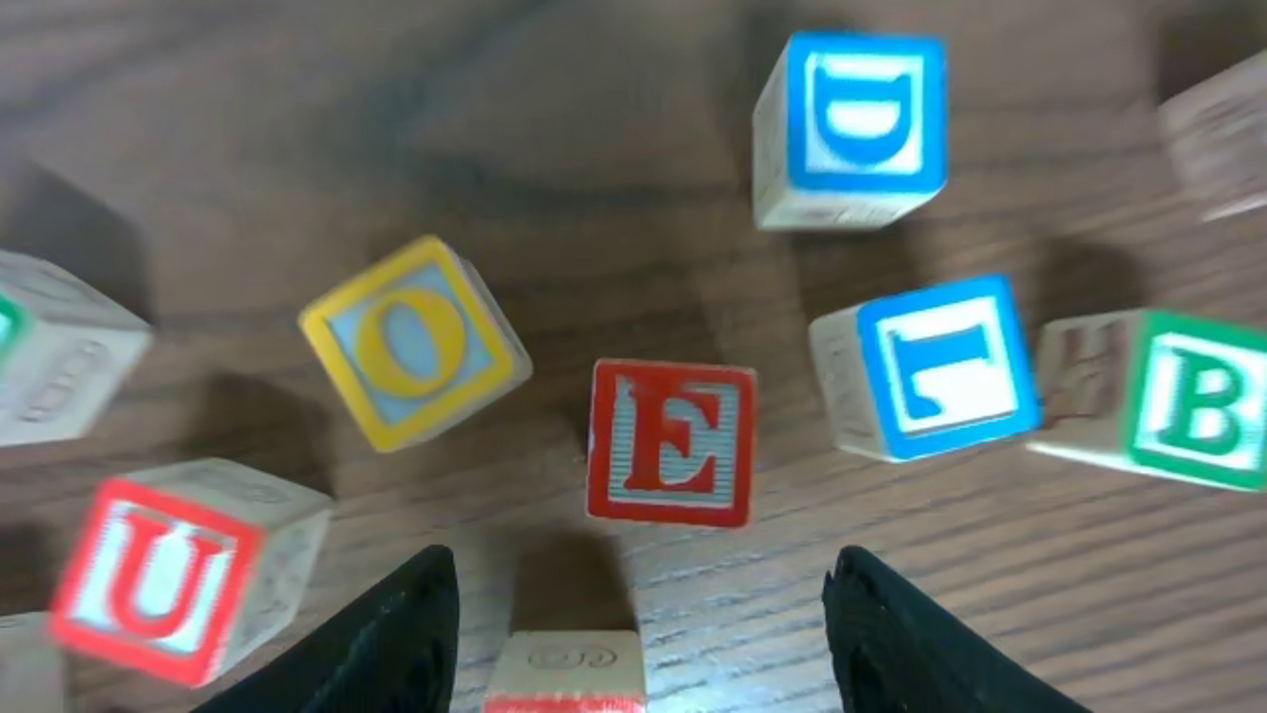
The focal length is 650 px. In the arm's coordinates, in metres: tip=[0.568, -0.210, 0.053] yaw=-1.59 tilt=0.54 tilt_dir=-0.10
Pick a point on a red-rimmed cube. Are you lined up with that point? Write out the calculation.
Red-rimmed cube: pixel (565, 674)
Going straight down, the gripper lands at: (622, 525)
Gap right in the picture ≈ -0.012 m
Gap up in the picture ≈ -0.024 m
Picture right, in the arm's axes = (cos(yaw), sin(yaw)) = (cos(-1.59), sin(-1.59)) = (-0.019, -1.000)
Picture up, in the arm's axes = (-sin(yaw), cos(yaw)) = (1.000, -0.019)
Move = gap right × picture right + gap up × picture up = -0.012 × (-0.019, -1.000) + (-0.024) × (1.000, -0.019) = (-0.024, 0.012) m
Target = tip + move = (0.568, -0.210) + (-0.024, 0.012) = (0.544, -0.198) m
Distance to move = √((-0.024)² + 0.012²) = 0.027 m
Lined up (within 0.02 m)? 0.027 ≥ 0.02, so no
